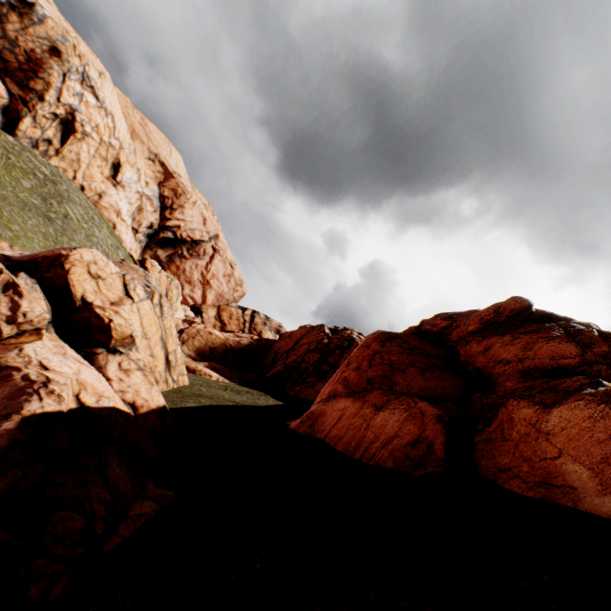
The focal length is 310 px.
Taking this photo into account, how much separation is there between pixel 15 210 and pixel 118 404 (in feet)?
68.2

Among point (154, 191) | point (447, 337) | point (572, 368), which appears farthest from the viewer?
point (154, 191)

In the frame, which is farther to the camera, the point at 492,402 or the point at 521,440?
the point at 492,402

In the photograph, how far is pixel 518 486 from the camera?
7.51 m

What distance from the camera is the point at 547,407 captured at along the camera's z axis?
7.68 metres

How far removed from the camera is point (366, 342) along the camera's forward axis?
14.2 m

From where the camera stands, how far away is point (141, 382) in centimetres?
1410

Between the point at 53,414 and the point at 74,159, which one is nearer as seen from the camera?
the point at 53,414

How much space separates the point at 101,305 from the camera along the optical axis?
14109 mm

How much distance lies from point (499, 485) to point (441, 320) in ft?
23.9

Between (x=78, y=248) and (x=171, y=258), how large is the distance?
44669mm

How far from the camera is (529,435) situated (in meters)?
7.77

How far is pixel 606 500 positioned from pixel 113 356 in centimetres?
1688

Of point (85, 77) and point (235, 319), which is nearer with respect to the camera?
point (85, 77)

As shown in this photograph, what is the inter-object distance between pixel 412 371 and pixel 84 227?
109 ft

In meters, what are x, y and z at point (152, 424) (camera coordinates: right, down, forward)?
(-6.41, 4.97, 12.77)

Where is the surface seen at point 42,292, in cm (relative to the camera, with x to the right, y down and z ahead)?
(-1101, -54, 1279)

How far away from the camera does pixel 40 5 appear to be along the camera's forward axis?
29.3 metres

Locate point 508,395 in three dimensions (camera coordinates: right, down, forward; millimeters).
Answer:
(6584, 2928, 9914)

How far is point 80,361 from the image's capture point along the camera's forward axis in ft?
37.3

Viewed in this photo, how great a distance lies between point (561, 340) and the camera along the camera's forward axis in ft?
31.3

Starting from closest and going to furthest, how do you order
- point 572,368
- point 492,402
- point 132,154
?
point 572,368 → point 492,402 → point 132,154

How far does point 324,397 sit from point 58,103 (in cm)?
3966
